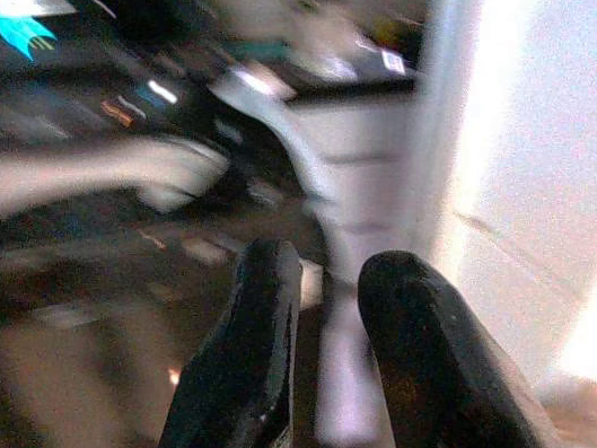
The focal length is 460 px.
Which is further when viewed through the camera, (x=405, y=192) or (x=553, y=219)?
(x=405, y=192)

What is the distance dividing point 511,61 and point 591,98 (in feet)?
0.192

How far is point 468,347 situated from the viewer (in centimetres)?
6.6

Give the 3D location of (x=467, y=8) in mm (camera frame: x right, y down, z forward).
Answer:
(107, -136, 290)

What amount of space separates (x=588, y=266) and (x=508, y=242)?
0.057 metres

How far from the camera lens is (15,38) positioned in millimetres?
602

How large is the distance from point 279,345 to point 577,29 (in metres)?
0.246

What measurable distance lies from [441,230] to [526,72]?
131 mm

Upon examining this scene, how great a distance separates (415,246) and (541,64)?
173mm

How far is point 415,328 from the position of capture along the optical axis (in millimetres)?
72

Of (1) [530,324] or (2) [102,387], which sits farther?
(2) [102,387]

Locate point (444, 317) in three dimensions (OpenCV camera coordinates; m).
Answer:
(0.023, 0.015, 0.072)

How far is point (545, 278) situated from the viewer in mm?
270

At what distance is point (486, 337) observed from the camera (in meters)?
0.070

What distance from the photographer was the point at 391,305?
81mm

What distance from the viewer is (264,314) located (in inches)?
2.75

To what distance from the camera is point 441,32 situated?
310 millimetres

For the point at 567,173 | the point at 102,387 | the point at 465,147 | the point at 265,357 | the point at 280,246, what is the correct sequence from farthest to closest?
the point at 102,387 > the point at 465,147 > the point at 567,173 > the point at 280,246 > the point at 265,357

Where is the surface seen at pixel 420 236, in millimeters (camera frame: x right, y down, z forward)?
(100, 10, 377)

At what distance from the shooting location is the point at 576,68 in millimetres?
234

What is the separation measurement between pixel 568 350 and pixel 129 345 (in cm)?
35.3

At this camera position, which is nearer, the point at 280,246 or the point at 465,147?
the point at 280,246

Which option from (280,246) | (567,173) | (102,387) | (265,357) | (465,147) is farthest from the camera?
(102,387)
